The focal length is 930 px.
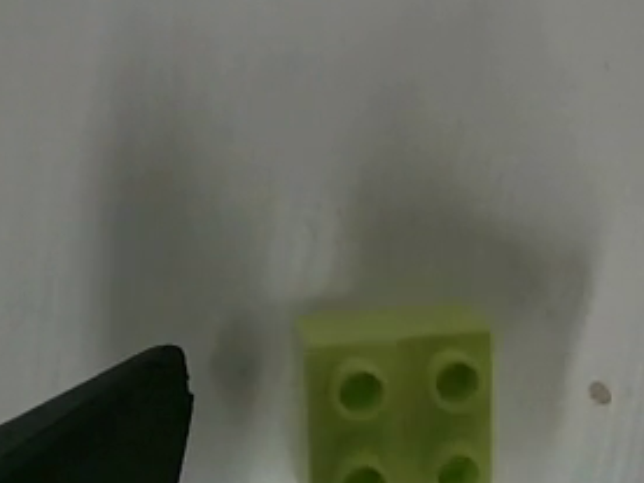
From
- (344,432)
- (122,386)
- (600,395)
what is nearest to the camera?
(122,386)

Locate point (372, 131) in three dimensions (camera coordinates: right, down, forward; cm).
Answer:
(0.9, -1.9, 16.3)

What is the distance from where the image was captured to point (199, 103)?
0.16 m

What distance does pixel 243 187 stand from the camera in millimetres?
161

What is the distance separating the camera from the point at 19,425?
0.375 feet

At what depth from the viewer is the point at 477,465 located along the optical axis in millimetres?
151

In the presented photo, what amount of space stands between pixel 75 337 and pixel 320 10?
6.8cm

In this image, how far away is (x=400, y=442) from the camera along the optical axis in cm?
15.1

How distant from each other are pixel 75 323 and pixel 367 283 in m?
0.05

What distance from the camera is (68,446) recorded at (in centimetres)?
11.1

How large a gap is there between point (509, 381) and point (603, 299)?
24mm

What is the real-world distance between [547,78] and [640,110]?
2.0 centimetres

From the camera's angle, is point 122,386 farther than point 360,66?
No

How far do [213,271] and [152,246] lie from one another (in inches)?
0.43

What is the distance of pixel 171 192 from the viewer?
160 mm

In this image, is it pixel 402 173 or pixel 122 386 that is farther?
pixel 402 173

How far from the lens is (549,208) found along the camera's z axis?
17.0cm

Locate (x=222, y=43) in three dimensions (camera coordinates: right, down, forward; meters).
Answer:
(-0.016, -0.033, 0.157)

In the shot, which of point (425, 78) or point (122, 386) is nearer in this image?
point (122, 386)

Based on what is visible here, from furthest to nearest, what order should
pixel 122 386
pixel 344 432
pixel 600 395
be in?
pixel 600 395, pixel 344 432, pixel 122 386

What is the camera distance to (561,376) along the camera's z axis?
17.6 cm

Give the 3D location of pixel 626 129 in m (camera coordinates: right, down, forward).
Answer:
(0.058, -0.021, 0.170)

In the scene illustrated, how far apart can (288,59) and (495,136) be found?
0.130 ft
